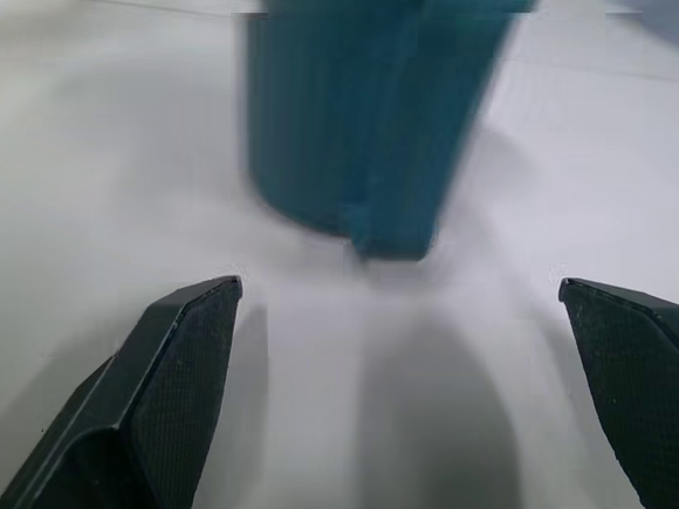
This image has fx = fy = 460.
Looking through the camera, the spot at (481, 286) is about 0.135 m away.
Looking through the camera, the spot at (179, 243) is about 0.131 m away.
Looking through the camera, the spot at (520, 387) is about 0.112 m away.
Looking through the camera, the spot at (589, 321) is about 0.091 m away.
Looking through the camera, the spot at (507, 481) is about 0.095 m away.
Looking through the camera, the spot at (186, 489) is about 0.068 m away.
